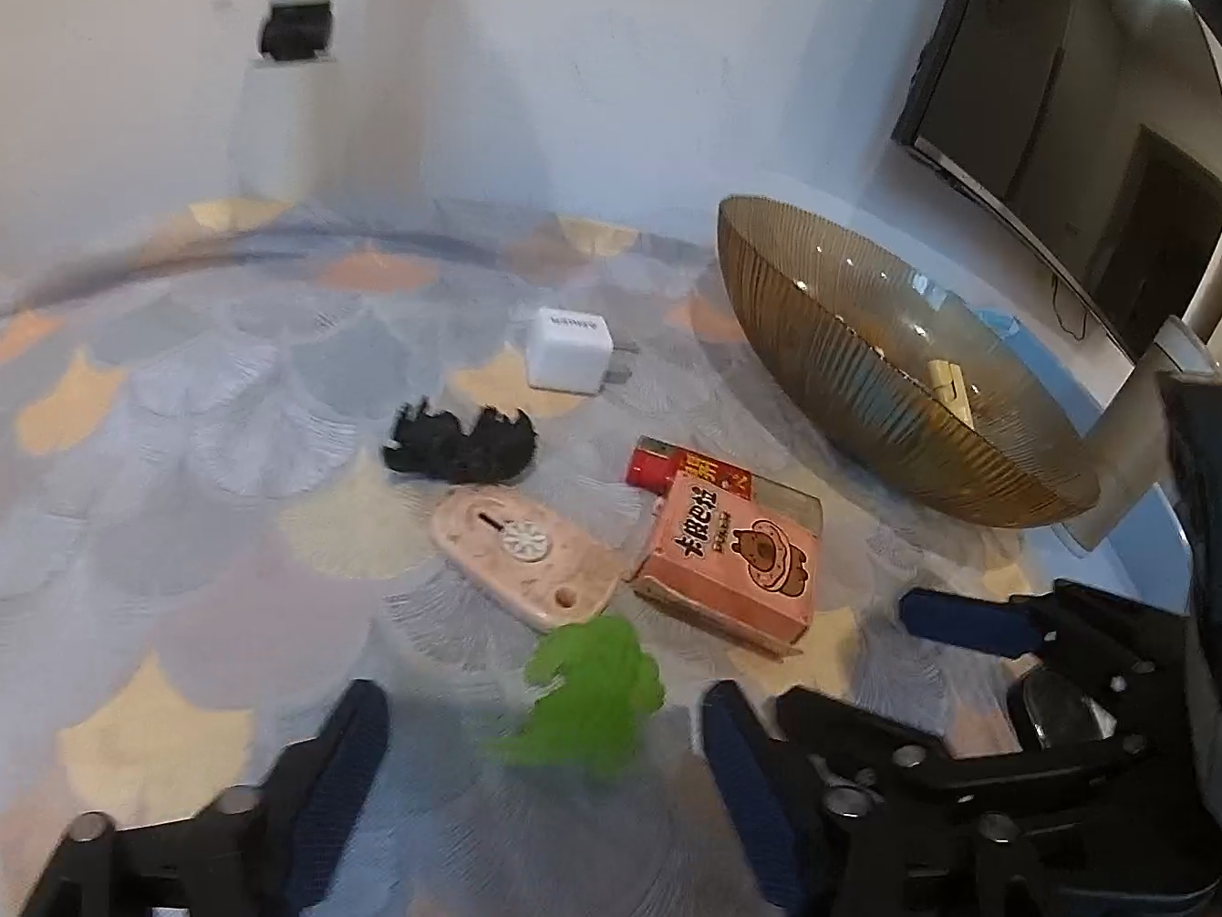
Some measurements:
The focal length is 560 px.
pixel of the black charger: Not in view
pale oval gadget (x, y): x=521, y=552
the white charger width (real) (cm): 3
